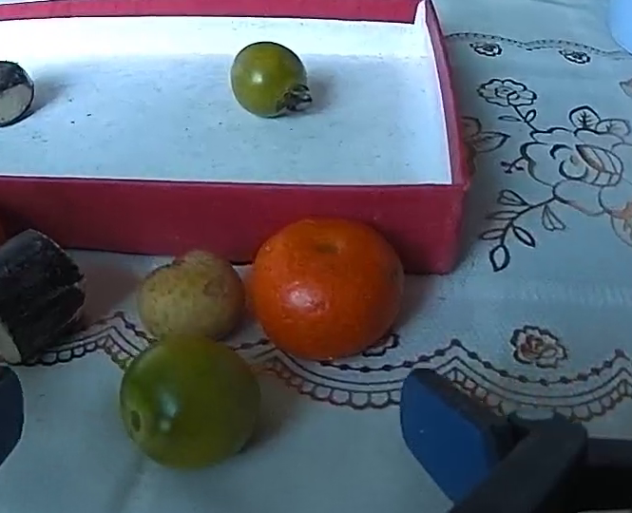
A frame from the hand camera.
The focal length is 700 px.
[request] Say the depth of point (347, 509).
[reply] Depth: 16.6 centimeters.
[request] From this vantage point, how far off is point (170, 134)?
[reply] Approximately 30.7 centimeters.
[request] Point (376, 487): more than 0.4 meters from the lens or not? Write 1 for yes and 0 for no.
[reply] 0
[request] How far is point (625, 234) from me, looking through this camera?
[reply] I'd estimate 25.2 centimeters.
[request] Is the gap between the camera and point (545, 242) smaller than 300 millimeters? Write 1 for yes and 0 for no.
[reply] 1
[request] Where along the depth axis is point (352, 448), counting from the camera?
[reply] Depth: 18.0 centimeters.
